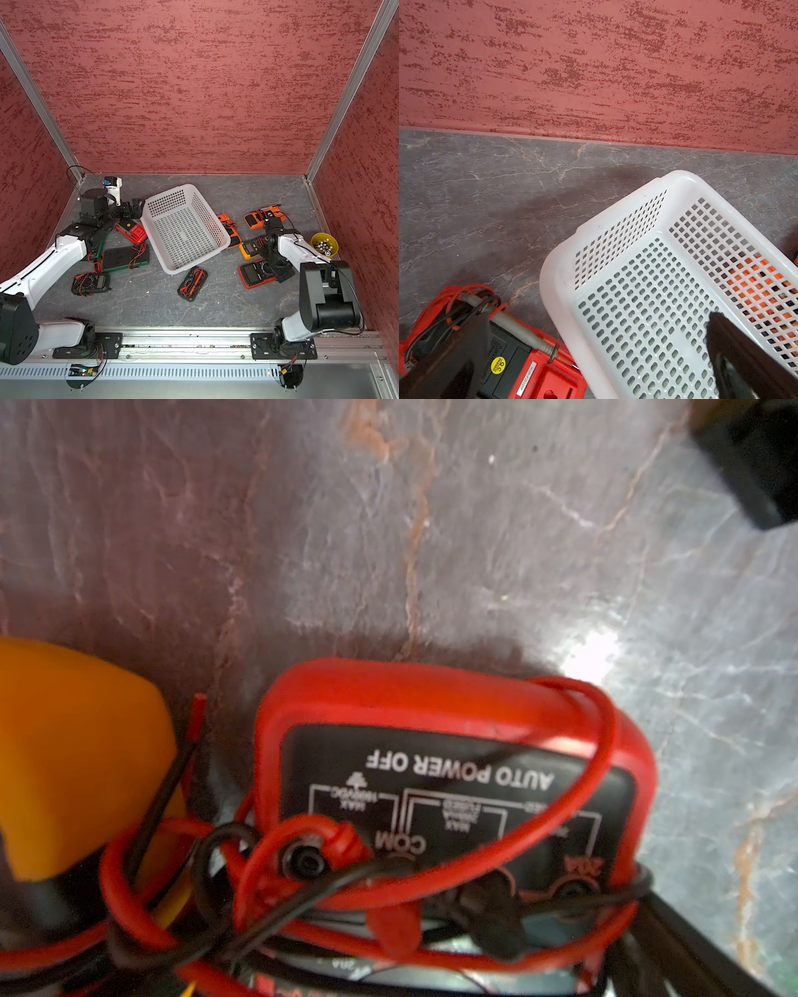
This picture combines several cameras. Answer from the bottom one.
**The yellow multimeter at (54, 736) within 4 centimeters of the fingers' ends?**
no

